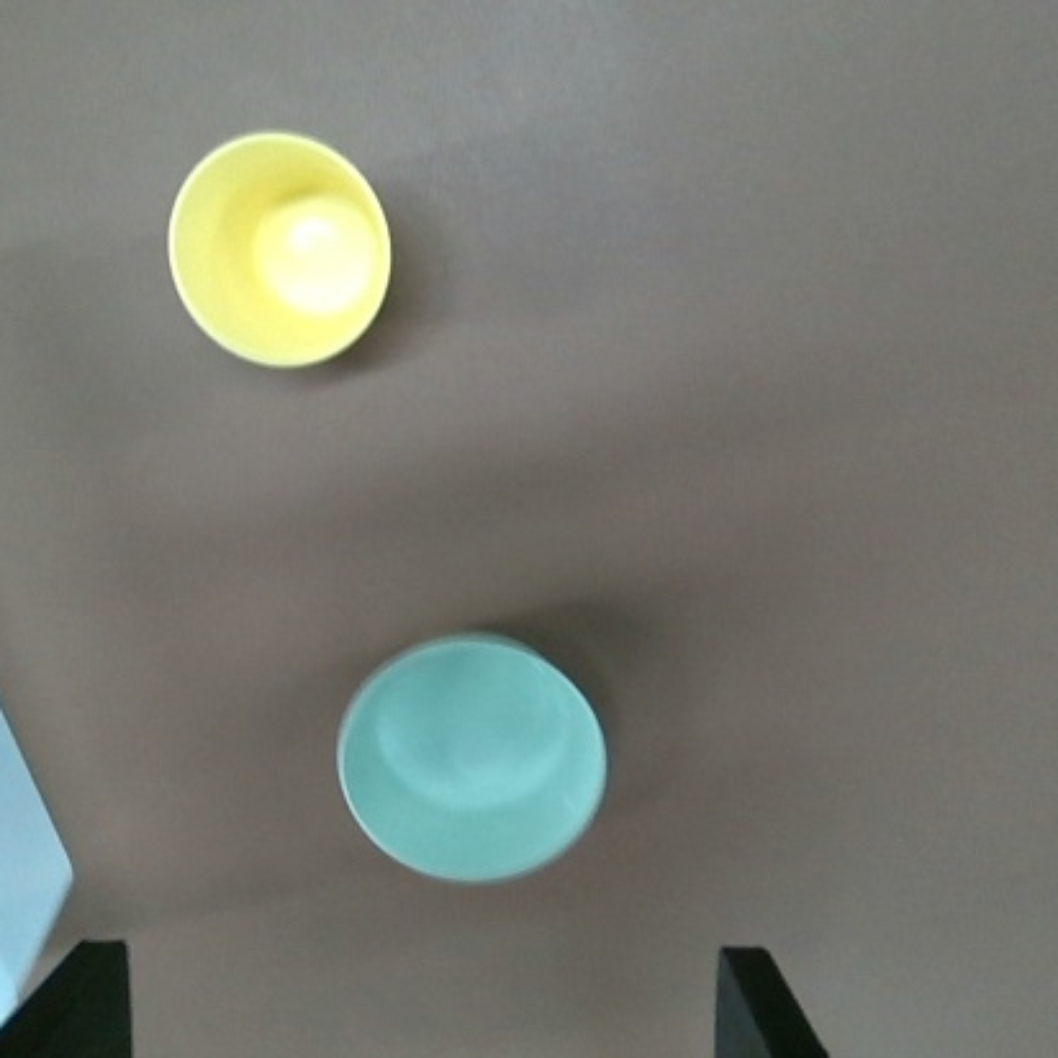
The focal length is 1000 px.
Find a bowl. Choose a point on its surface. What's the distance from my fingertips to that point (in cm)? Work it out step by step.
Where the fingertips would meet: at (428, 962), depth ≈ 16.4 cm
Bowl: at (476, 758), depth ≈ 50.6 cm
Forward = object depth - fingertip depth = 50.6 - 16.4 = 34.2 cm
Right of the fingertips ≈ 0.3 cm
Down from the fingertips ≈ 2.5 cm
Total distance = √(forward² + right² + down²) = √(34.2² + 0.3² + 2.5²) = 34.3 cm
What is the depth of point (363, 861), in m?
0.53
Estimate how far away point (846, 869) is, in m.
0.53
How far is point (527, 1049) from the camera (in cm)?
57.1
